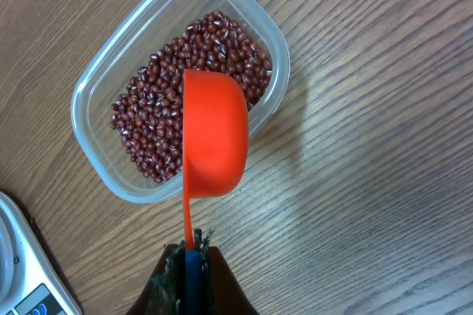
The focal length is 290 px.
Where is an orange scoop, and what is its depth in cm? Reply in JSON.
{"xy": [215, 112], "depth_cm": 11.5}
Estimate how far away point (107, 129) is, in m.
0.239
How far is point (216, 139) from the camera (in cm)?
11.3
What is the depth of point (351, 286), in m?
0.220
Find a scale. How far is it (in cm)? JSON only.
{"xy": [31, 291], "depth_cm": 32.8}
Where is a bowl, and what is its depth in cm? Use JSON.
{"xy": [156, 22], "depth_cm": 20.4}
